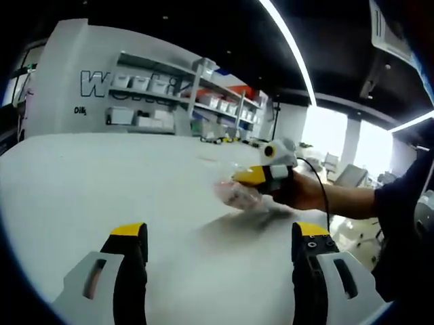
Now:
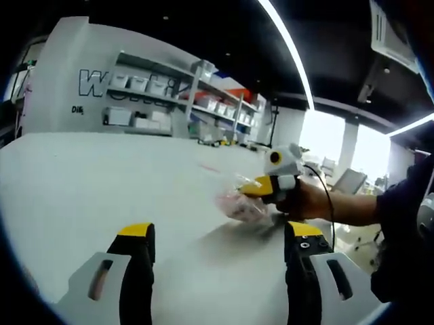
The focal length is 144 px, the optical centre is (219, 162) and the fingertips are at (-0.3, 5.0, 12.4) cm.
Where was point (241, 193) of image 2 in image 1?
[235, 180]
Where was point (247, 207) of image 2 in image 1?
[241, 194]
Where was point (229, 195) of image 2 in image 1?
[224, 182]
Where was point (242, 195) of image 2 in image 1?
[236, 182]
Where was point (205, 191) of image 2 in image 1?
[204, 185]
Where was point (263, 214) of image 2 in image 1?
[257, 201]
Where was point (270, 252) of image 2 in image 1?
[268, 242]
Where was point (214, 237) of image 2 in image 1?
[213, 228]
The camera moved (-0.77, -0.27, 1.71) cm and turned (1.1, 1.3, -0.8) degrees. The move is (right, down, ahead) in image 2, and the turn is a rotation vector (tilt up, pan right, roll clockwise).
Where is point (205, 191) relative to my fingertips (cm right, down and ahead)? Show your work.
Match in image 1: (204, 185)
Lens distortion: small
Without the rotation = (204, 185) rotated by (-1.1, -1.3, 0.8) degrees = (200, 188)
Parallax in x = 200 - 205 = -5 px, too small to triangulate
Depth by eye: about 32.2 cm
Right of the camera: about -3.3 cm
Down from the camera: about 6.5 cm
Offset = (right, down, depth) - fingertips = (-3.3, 6.5, 32.2) - (-0.3, 5.0, 12.4) = (-3.0, 1.5, 19.8) cm
Between the fingers? no
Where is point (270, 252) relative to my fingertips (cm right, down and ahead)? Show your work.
Match in image 1: (268, 242)
Lens distortion: too large to triangulate
Depth by eye: about 16.2 cm
Right of the camera: about 7.0 cm
Down from the camera: about 12.5 cm
Offset = (right, down, depth) - fingertips = (7.0, 12.5, 16.2) - (-0.3, 5.0, 12.4) = (7.3, 7.5, 3.8) cm
Between the fingers? no
